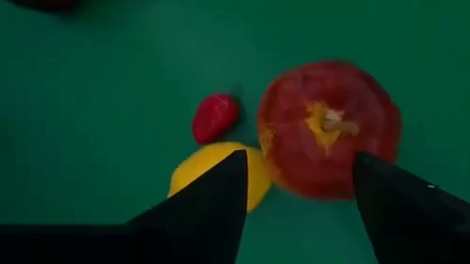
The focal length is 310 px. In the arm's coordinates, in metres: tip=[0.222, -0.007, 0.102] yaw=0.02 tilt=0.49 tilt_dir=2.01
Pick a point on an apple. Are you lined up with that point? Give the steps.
Apple: pixel (328, 129)
Going straight down, the gripper lands at: (311, 157)
Gap right in the picture ~ 0.007 m
Gap up in the picture ~ 0.012 m
Picture right, in the arm's axes = (cos(yaw), sin(yaw)) = (cos(0.02), sin(0.02)) = (1.000, 0.020)
Picture up, in the arm's axes = (-sin(yaw), cos(yaw)) = (-0.020, 1.000)
Move = gap right * picture right + gap up * picture up = 0.007 * (1.000, 0.020) + 0.012 * (-0.020, 1.000) = (0.007, 0.012) m
New position = tip + move = (0.222, -0.007) + (0.007, 0.012) = (0.229, 0.005) m
Length of the move = sqrt(0.007**2 + 0.012**2) = 0.014 m
Lined up (within 0.02 m)? 0.014 < 0.02, so yes
